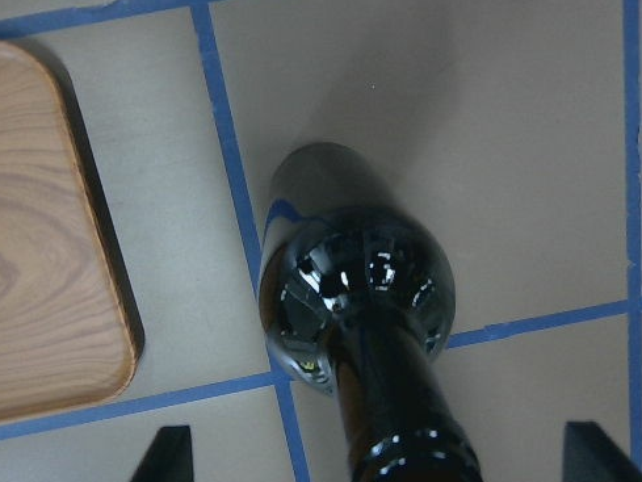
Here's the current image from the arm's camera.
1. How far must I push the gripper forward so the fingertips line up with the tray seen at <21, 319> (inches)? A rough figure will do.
8in
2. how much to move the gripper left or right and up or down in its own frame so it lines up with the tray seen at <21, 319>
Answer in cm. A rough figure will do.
left 20cm and down 3cm
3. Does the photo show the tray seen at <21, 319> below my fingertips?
no
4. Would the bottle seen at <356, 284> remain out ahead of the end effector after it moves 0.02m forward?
yes
